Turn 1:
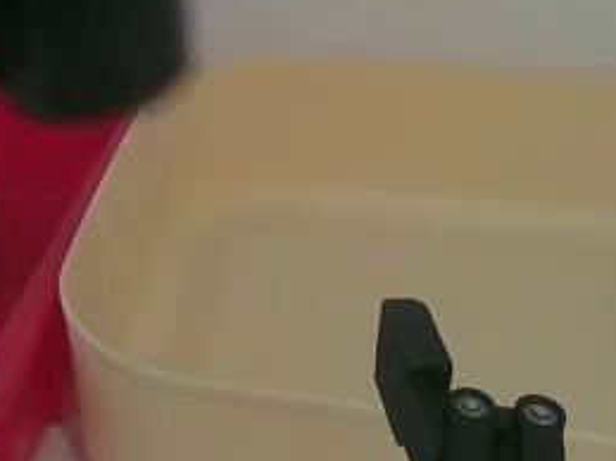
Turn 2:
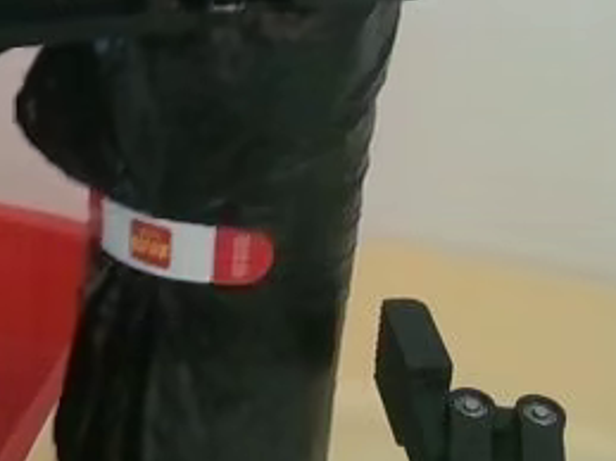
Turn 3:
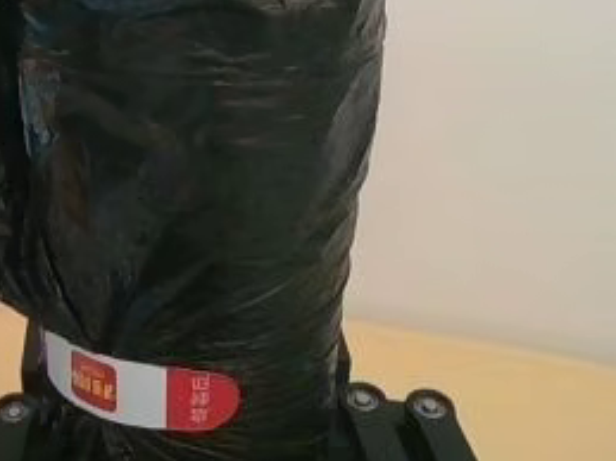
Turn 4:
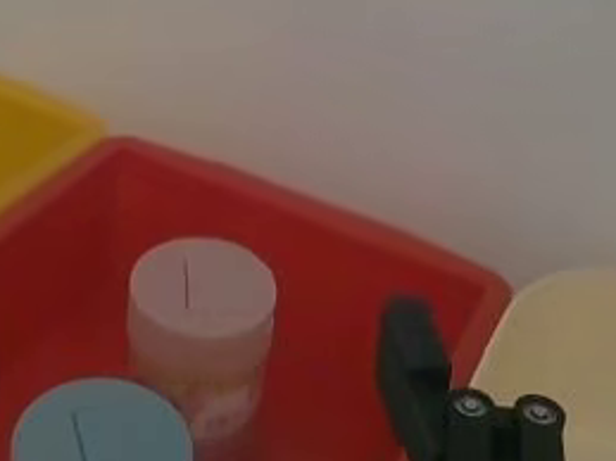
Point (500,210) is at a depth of 45 centimetres.
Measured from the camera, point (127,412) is 27 centimetres away.
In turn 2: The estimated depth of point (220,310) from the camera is 15 centimetres.
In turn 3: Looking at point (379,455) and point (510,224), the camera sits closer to point (379,455).
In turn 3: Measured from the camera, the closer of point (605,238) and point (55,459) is point (55,459).
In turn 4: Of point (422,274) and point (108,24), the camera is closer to point (422,274).
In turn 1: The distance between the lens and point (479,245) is 48 centimetres.
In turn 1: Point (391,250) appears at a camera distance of 47 centimetres.
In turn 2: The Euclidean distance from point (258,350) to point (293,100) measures 4 centimetres.
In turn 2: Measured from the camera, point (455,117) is 48 centimetres away.
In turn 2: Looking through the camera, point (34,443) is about 30 centimetres away.
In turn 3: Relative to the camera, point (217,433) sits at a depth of 13 centimetres.
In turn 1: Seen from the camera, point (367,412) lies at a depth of 26 centimetres.
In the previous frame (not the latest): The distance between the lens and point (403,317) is 47 centimetres.
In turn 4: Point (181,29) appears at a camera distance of 47 centimetres.
